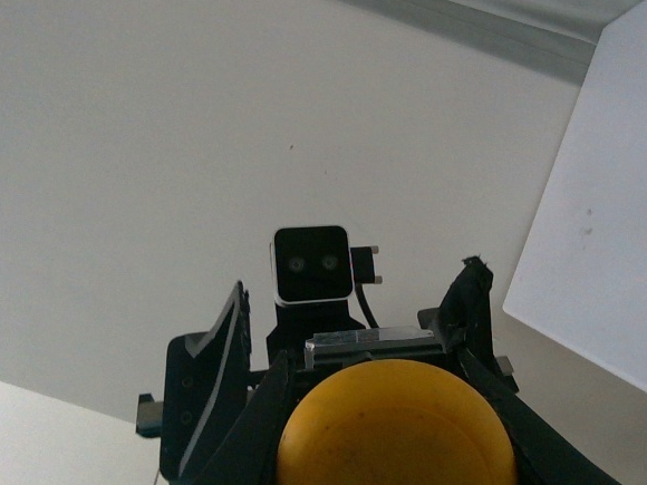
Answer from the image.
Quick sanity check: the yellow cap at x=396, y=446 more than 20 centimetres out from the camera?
no
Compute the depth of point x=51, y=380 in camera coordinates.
78.3 centimetres
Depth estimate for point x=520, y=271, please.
77.3 centimetres
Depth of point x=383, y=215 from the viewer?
77.6 centimetres
